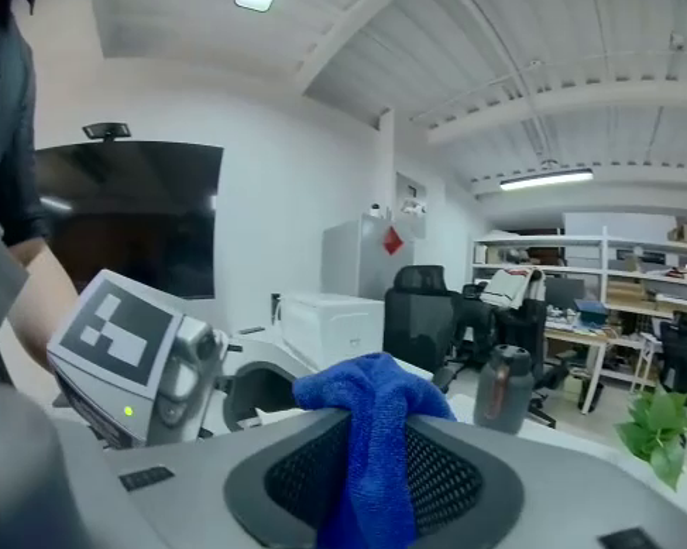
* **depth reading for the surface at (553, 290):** 179 cm
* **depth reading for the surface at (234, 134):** 142 cm
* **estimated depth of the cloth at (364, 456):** 8 cm
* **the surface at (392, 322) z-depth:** 130 cm
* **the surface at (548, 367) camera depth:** 101 cm
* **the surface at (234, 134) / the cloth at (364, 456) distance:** 193 cm
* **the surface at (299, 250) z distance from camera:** 171 cm
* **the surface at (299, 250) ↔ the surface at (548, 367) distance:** 210 cm
